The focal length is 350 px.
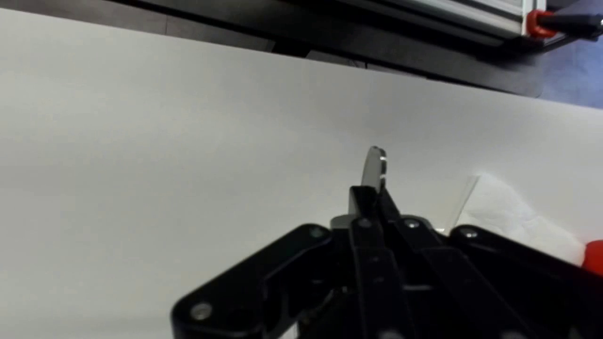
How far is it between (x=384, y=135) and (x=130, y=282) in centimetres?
25.6

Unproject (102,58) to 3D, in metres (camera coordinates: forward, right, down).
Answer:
(0.272, -0.158, -0.089)

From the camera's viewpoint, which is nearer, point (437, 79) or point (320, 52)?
point (320, 52)

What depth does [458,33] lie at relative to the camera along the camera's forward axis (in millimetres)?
413

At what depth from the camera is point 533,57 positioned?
0.461 metres

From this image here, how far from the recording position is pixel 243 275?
98mm

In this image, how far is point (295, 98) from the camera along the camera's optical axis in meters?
0.317

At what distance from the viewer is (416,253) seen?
0.351 feet

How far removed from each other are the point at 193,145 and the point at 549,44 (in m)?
0.447

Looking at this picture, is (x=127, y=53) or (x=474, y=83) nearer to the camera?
(x=127, y=53)

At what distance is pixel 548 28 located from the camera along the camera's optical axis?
0.405 metres

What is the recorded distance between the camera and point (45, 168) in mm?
256

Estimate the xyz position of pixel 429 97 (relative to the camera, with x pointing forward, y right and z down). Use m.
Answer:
(0.360, 0.132, -0.077)

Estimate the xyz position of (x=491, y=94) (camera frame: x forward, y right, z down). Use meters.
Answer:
(0.384, 0.209, -0.085)

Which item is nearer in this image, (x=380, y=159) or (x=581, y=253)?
(x=380, y=159)

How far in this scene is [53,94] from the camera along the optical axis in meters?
0.261

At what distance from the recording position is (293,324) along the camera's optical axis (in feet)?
0.365

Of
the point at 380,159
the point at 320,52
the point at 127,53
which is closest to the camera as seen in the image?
the point at 380,159

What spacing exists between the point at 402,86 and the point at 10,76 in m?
0.331

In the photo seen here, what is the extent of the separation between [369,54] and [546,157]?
0.237 m

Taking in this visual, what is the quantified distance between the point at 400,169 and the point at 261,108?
0.149 meters

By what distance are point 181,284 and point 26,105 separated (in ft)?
0.580

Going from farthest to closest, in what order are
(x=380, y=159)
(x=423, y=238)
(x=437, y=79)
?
(x=437, y=79), (x=380, y=159), (x=423, y=238)
